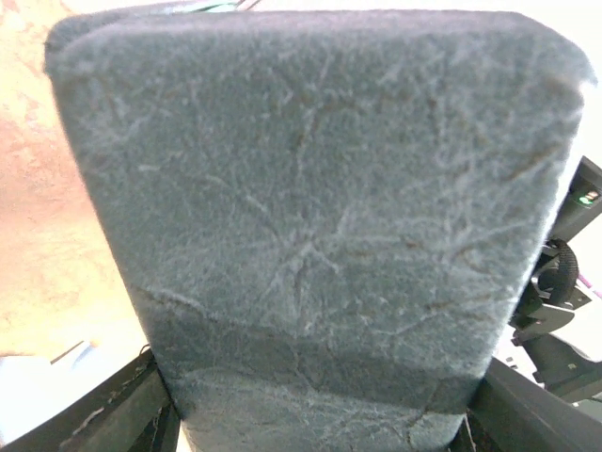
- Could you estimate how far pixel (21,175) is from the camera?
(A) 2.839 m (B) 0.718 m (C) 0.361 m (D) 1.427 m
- C
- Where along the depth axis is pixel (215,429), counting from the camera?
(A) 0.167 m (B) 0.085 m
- B
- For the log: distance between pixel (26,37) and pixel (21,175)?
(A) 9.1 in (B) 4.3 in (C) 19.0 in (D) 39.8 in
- A
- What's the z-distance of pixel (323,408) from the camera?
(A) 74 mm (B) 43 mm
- A
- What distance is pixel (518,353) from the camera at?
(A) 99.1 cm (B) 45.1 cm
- B
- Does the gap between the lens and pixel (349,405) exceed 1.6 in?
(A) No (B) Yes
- B
